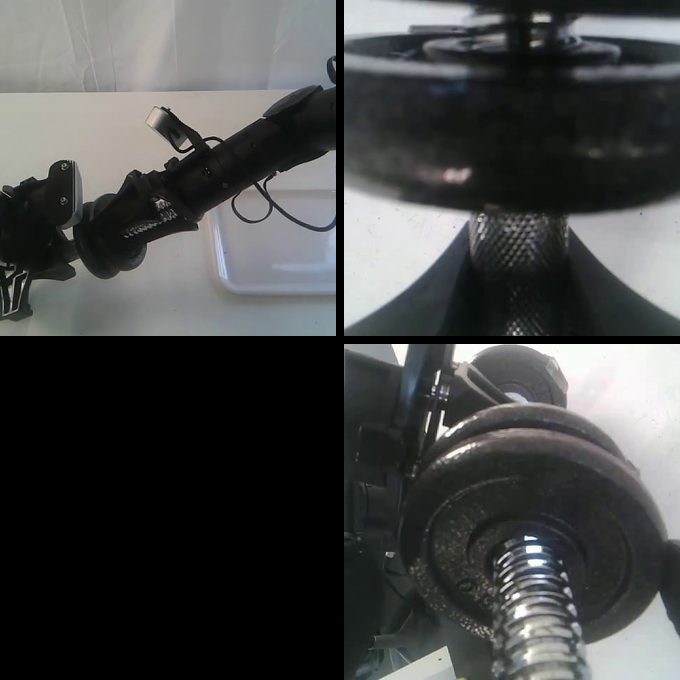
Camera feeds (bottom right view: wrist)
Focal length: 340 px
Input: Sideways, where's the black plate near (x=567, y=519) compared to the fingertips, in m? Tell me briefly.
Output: Around 0.015 metres right.
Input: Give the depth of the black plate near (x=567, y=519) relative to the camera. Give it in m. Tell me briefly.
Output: It's roughly 0.091 metres from the lens.
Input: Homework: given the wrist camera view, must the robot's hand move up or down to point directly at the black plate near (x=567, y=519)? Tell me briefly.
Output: It has to go up to point at the black plate near (x=567, y=519).
